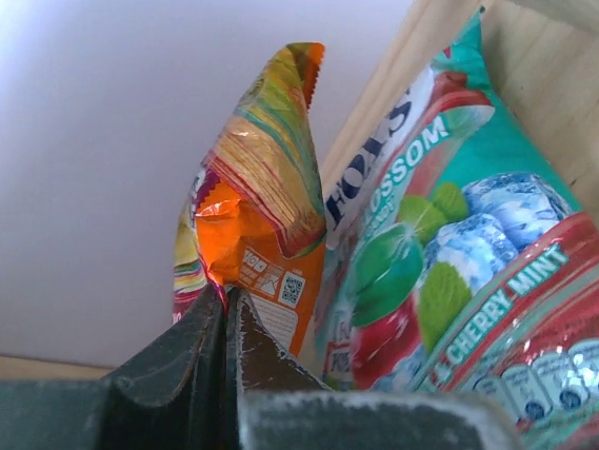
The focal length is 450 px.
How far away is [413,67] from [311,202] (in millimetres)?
123

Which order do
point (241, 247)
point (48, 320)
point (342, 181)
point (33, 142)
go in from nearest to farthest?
1. point (241, 247)
2. point (342, 181)
3. point (33, 142)
4. point (48, 320)

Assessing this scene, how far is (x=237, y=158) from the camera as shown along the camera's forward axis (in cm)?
13.8

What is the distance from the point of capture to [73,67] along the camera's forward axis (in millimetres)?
258

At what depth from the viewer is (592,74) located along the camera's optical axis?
0.482 feet

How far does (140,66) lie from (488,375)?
250 millimetres

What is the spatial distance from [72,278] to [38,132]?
0.119 metres

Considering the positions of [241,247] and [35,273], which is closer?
[241,247]

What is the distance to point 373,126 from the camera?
0.255 m

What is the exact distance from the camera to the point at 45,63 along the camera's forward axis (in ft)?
0.829

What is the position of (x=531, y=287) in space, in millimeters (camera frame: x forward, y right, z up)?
(120, 58, -16)

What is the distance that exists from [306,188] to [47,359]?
33.6 cm

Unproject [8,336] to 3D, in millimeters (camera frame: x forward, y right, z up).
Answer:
(348, -239, -92)

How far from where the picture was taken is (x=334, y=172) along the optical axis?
283 mm

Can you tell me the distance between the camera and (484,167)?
0.141 meters

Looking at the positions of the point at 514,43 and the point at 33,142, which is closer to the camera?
the point at 514,43

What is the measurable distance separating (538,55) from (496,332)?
4.02 inches

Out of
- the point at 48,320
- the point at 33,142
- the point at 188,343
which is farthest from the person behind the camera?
the point at 48,320

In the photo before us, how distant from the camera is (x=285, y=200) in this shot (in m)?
0.142

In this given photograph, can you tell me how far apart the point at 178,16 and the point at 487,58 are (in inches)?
6.95

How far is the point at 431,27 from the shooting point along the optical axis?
0.228 m

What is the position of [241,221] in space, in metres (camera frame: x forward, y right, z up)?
(0.135, -0.018, 0.001)

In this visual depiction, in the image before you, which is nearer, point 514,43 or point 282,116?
point 282,116
